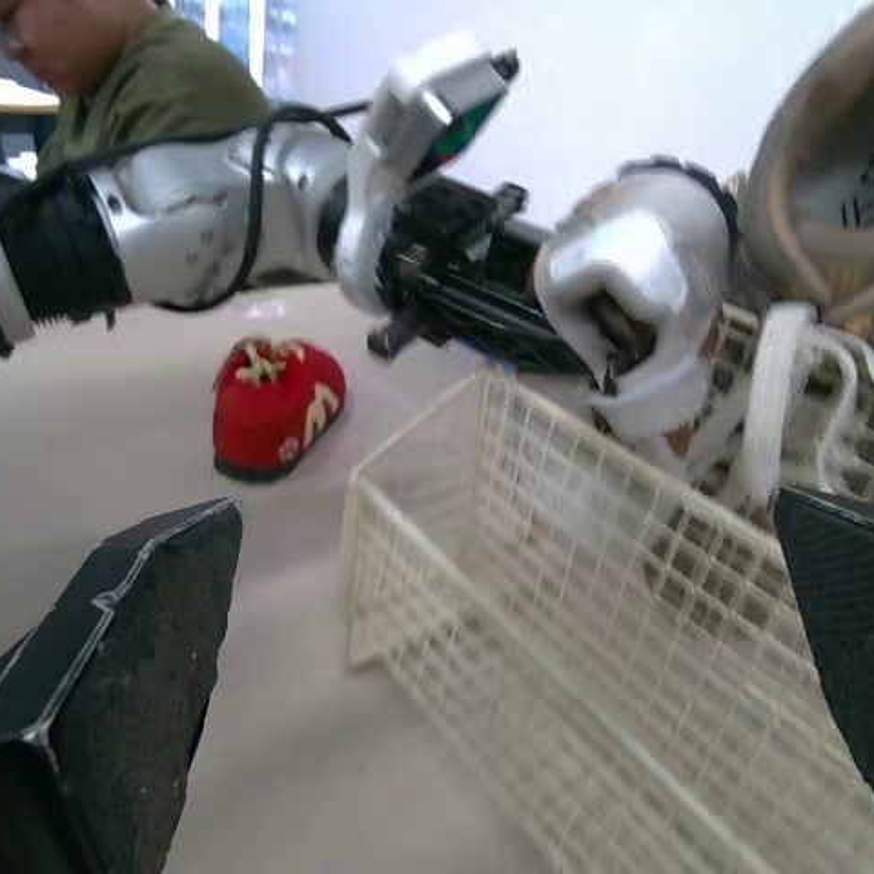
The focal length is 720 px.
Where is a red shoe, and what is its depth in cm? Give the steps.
Position in the image: (277, 390)
Opposite edges: (276, 479), (283, 342)
Apparent span = sqrt((283 - 276)^2 + (479 - 342)^2) = 137 px
Physical span ≈ 8.7 cm
Distance from the camera = focal length * physical span / apparent span = 720 * 8.7 / 137 = 45.7 cm
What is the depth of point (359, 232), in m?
0.279
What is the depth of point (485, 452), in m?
0.319
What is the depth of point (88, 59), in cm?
87.2
